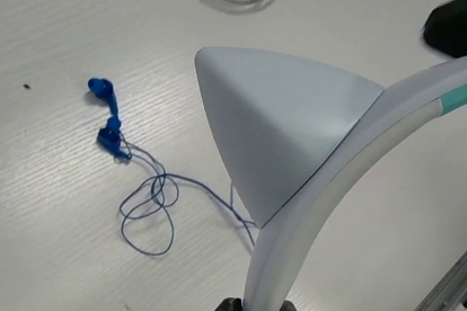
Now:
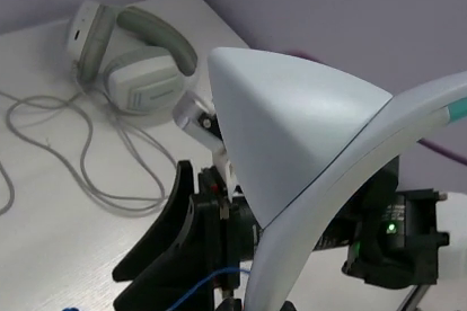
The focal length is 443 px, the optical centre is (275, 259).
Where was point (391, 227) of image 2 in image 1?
out of view
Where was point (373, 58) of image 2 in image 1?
out of view
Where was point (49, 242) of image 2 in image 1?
[113, 24]
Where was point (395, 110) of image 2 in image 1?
moved
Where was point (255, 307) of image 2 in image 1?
moved
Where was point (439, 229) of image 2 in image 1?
out of view
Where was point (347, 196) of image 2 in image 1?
moved
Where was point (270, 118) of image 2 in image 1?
moved
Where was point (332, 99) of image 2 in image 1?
moved
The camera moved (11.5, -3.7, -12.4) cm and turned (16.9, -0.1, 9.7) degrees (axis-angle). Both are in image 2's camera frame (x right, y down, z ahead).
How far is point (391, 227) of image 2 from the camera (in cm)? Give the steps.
Same point in image 1: out of view, so can't triangulate
Estimated depth ≈ 36.9 cm
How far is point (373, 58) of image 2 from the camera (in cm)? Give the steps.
Same point in image 1: out of view, so can't triangulate
Estimated depth ≈ 73.6 cm
